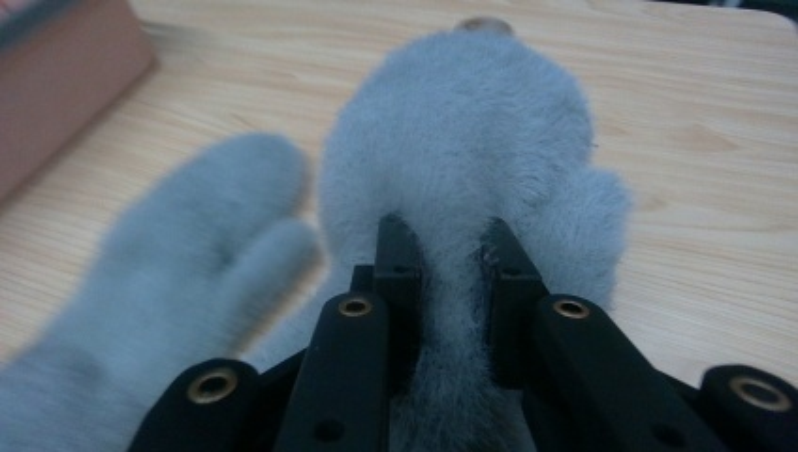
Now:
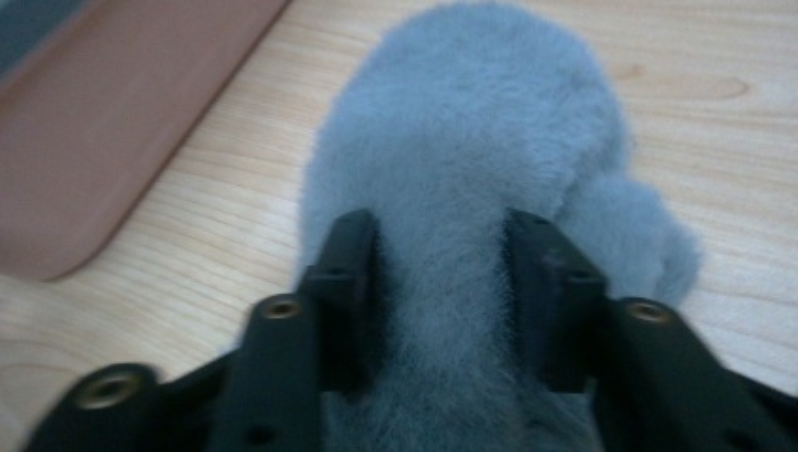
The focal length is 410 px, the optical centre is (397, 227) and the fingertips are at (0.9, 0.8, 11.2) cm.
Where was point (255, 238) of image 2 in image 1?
[71, 247]
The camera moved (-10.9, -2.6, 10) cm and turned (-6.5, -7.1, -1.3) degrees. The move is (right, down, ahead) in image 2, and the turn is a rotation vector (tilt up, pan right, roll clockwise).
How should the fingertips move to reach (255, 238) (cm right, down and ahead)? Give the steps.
Match in image 1: (71, 247)
Lens distortion: small
Corrected for the turn = (71, 247) rotated by (6.5, 7.1, 1.3) degrees = (147, 194)
Shift in x = 147 − 255 = -108 px
Pixels from centre = 147 − 397 = -250 px
Depth = (focal length × move right − pixels from centre × move ahead) ÷ shift = (410 × (-10.9) − (-250) × 10) ÷ (-108) = (-4469 − (-2500)) ÷ (-108) = -1969 ÷ (-108) = 18.2 cm
Right of the camera = (x − centre x) × depth ÷ focal length = (255 − 397) × 18.2 ÷ 410 = -6.3 cm
Down from the camera = (y − centre y) × depth ÷ focal length = (238 − 227) × 18.2 ÷ 410 = 0.5 cm
Offset = (right, down, depth) − fingertips = (-6.3, 0.5, 18.2) − (0.9, 0.8, 11.2) = (-7.2, -0.3, 7.0) cm
Is that point where the fingertips would close? no
